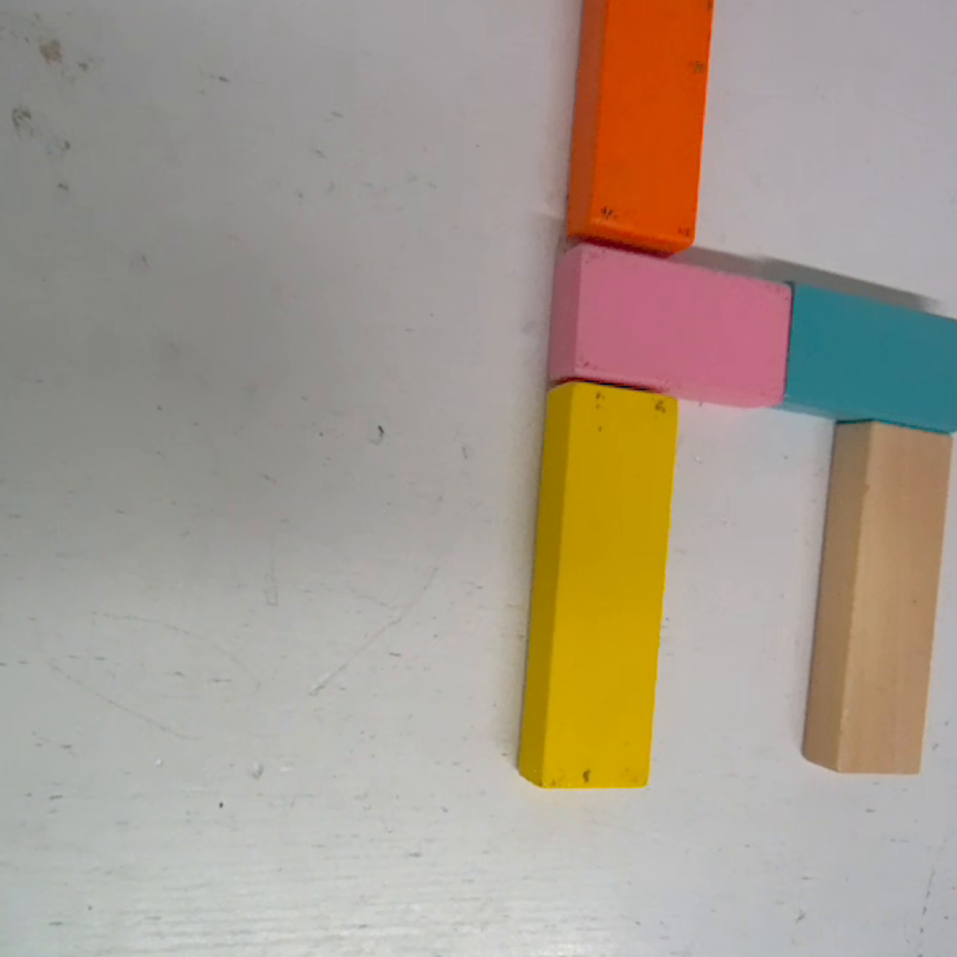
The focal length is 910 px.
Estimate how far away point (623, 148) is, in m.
0.21
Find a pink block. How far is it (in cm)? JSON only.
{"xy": [681, 329], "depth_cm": 21.7}
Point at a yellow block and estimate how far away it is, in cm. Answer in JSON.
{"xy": [609, 438], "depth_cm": 21.2}
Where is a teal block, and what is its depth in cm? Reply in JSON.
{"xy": [872, 358], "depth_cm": 23.7}
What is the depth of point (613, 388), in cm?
21.7
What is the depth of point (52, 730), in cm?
19.0
